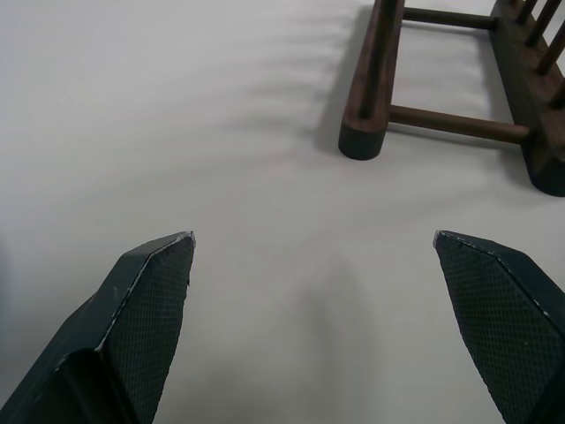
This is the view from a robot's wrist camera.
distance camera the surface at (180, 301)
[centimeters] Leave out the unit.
9.0

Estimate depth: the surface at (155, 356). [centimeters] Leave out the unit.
7.2

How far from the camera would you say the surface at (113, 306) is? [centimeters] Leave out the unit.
6.2

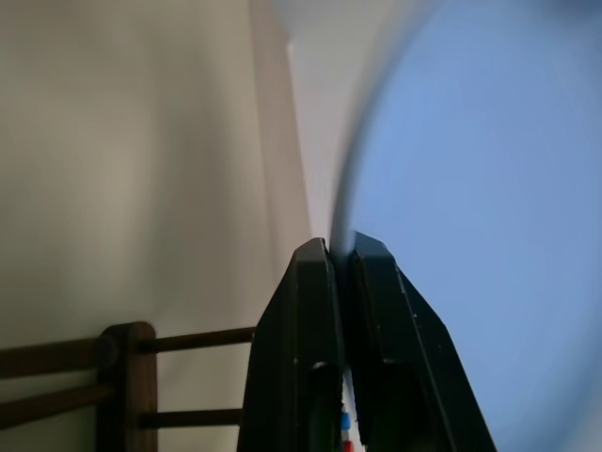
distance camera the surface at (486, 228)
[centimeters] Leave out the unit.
12.9

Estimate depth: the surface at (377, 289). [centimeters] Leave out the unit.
7.0

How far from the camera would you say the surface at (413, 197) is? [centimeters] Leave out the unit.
11.2

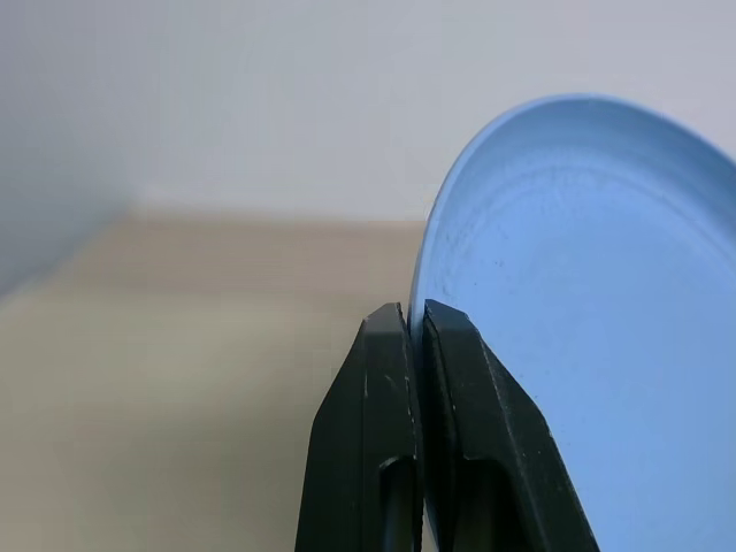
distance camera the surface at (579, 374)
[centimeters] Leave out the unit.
13.0

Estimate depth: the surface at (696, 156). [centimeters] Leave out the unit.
16.6

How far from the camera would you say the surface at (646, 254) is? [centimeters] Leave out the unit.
16.3

